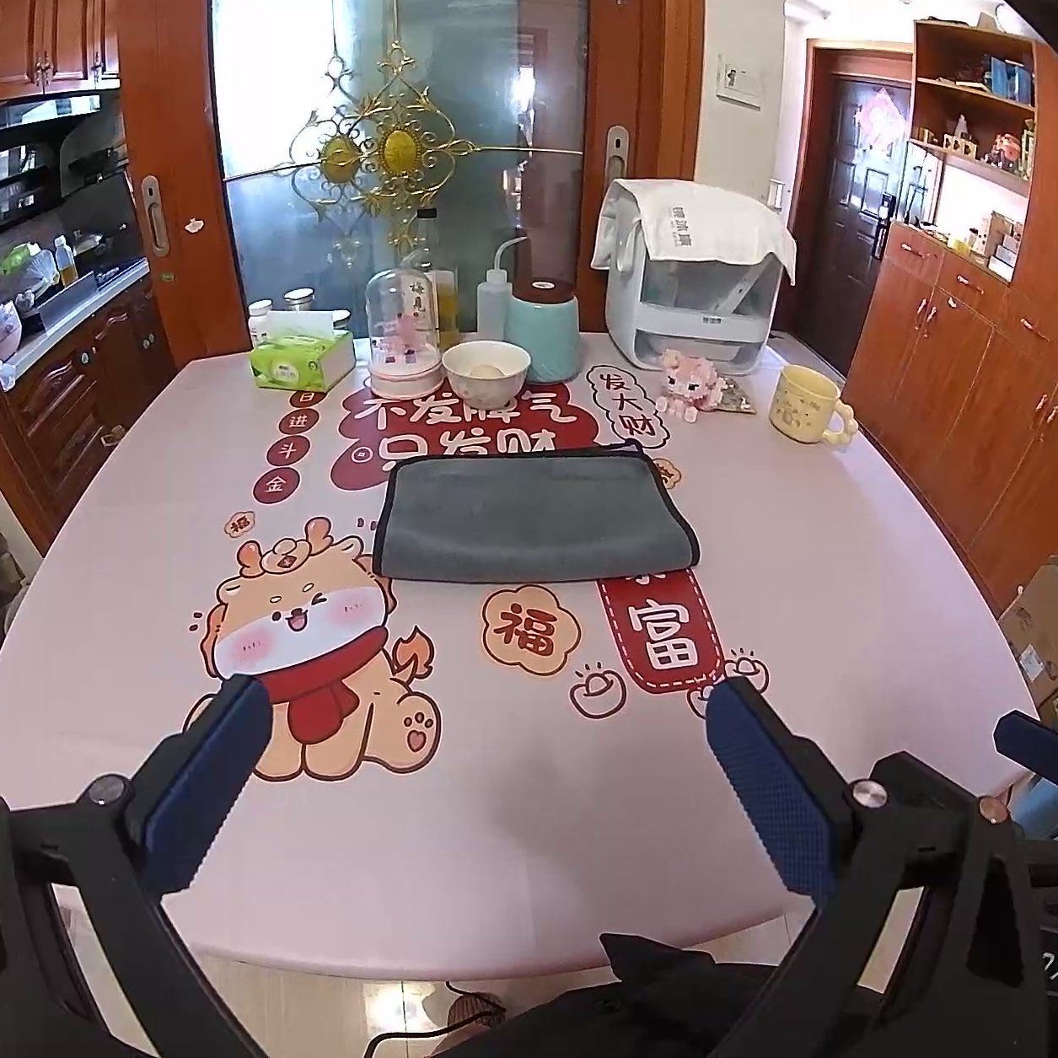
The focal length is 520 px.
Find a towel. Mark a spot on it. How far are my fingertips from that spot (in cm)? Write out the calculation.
Where the fingertips would meet: at (482, 668), depth ≈ 13.1 cm
Towel: at (538, 519), depth ≈ 50.0 cm
Ahead = object depth - fingertip depth = 50.0 - 13.1 = 36.9 cm
Right of the fingertips ≈ 5.4 cm
Down from the fingertips ≈ -4.8 cm
Distance = sqrt(ahead^2 + right^2 + down^2) = sqrt(36.9^2 + 5.4^2 + (-4.8)^2) = 37.6 cm
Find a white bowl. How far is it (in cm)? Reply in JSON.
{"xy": [486, 373], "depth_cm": 65.6}
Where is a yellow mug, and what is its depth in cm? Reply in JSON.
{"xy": [809, 403], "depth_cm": 58.3}
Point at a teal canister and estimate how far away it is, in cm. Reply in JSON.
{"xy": [543, 333], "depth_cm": 65.9}
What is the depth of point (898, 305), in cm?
149.4
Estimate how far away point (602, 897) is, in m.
0.27
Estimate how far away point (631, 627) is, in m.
0.42
